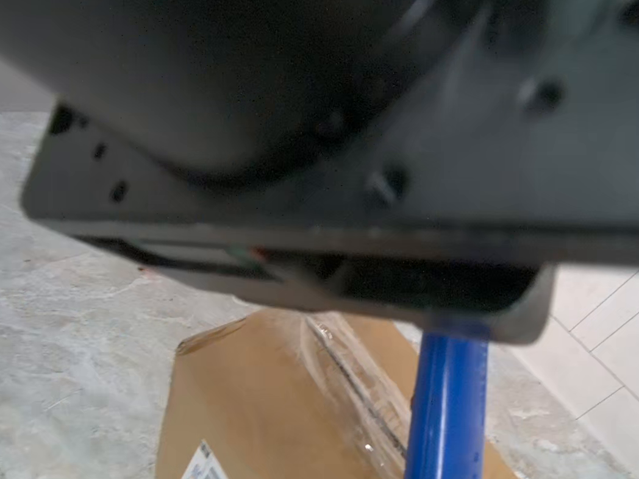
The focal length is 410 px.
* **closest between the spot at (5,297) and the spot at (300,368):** spot at (300,368)
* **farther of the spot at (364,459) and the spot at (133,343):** spot at (133,343)
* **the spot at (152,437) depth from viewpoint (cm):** 31.6
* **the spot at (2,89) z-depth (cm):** 58.2
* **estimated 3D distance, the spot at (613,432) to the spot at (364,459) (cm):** 53.4
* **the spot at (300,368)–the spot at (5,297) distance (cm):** 28.3
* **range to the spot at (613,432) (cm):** 49.9
